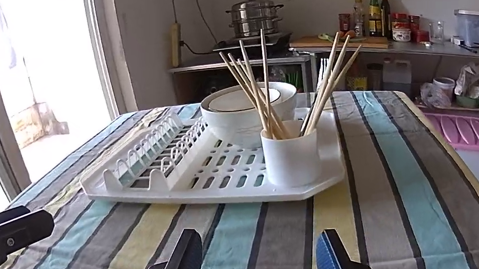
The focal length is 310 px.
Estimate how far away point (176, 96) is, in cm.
160.3
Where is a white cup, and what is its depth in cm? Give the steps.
Pixel: (290, 160)
Opposite edges: (264, 157), (317, 151)
Span in pixels = √((317 − 264)² + (157 − 151)²) = 53 px
Physical span ≈ 6.1 cm
Distance from the camera = focal length × physical span / span in pixels = 310 × 6.1 / 53 = 35.7 cm
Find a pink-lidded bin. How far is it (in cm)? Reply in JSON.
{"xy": [474, 137], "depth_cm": 116.3}
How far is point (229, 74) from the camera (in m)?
1.58
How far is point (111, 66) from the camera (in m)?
1.27
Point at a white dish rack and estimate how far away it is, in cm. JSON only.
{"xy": [176, 173], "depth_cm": 41.8}
